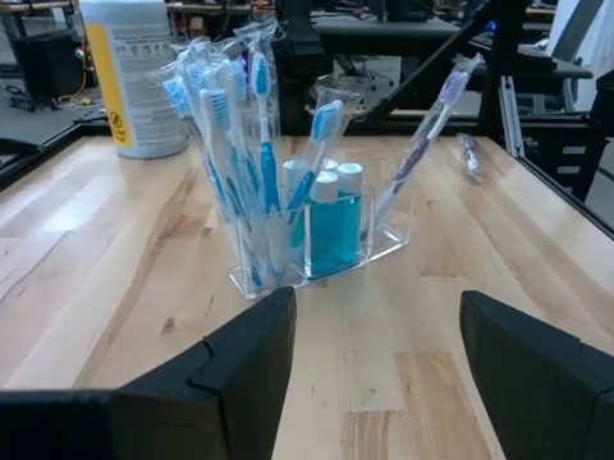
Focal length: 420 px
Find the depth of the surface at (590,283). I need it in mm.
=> 377 millimetres
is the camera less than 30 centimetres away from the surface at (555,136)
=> No
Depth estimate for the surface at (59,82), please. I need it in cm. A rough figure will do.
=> 368 centimetres
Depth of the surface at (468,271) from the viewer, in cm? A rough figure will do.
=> 40 centimetres
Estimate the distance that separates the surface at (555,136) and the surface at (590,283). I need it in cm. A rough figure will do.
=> 53 centimetres
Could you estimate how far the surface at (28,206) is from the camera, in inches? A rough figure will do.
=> 21 inches
